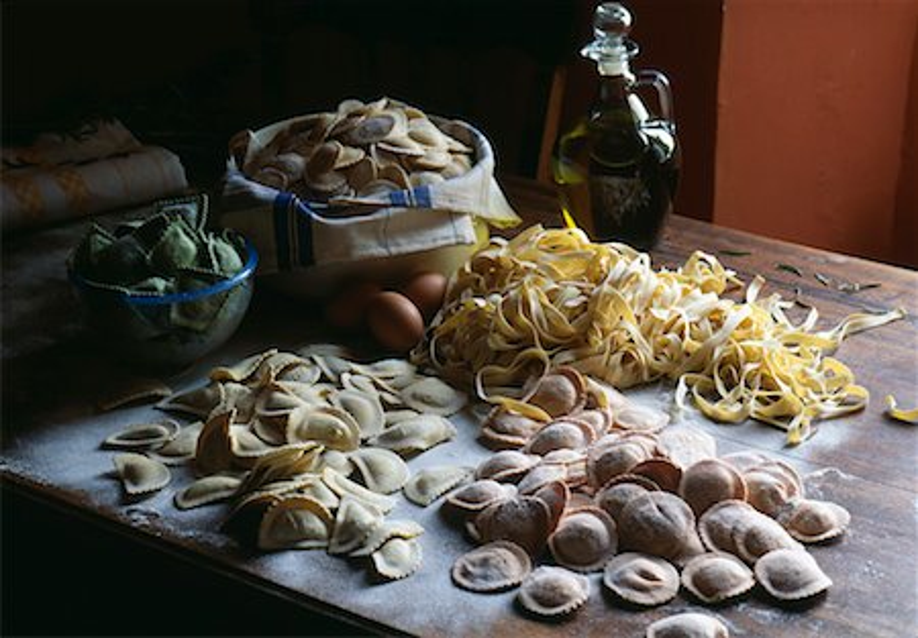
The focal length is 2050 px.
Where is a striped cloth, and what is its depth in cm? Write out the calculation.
Pixel: (370, 221)
Edge pixels: (223, 225), (504, 200)
Size in the image = √((504 - 223)² + (225 - 200)²) = 282 px
Real size ≈ 24.1 cm
Depth = focal length · real size / size in the image = 2050 · 24.1 / 282 = 175.2 cm
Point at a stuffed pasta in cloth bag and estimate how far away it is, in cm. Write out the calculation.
Pixel: (362, 194)
Edge pixels: (221, 200), (500, 190)
Size in the image = √((500 - 221)² + (200 - 190)²) = 279 px
Real size ≈ 24.1 cm
Depth = focal length · real size / size in the image = 2050 · 24.1 / 279 = 177.1 cm
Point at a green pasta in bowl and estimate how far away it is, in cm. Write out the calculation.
Pixel: (164, 284)
Edge pixels: (76, 288), (251, 280)
Size in the image = √((251 - 76)² + (288 - 280)²) = 175 px
Real size ≈ 14.3 cm
Depth = focal length · real size / size in the image = 2050 · 14.3 / 175 = 167.5 cm
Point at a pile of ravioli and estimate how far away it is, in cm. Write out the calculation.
Pixel: (631, 510)
Edge pixels: (447, 494), (839, 535)
Size in the image = √((839 - 447)² + (535 - 494)²) = 394 px
Real size ≈ 28.2 cm
Depth = focal length · real size / size in the image = 2050 · 28.2 / 394 = 146.7 cm
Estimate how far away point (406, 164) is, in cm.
178.2
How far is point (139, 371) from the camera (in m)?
1.701
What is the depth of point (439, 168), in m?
1.791
